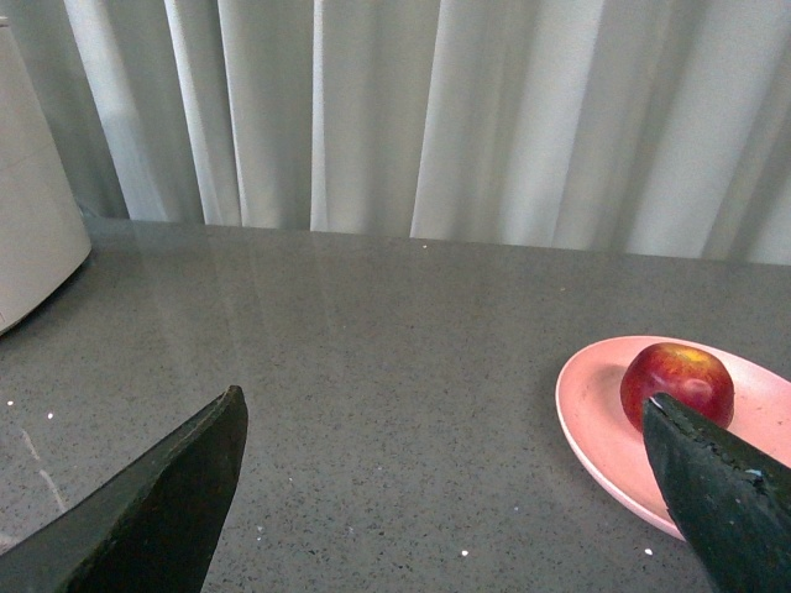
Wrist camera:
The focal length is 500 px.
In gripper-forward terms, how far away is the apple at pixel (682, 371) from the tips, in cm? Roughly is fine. About 22 cm
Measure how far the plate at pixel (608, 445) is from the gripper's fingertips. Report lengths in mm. About 351 mm
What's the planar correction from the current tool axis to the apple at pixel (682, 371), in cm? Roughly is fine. 21 cm to the right and 16 cm down
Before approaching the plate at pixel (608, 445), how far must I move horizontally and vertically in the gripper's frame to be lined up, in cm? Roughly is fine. 16 cm to the right and 23 cm down
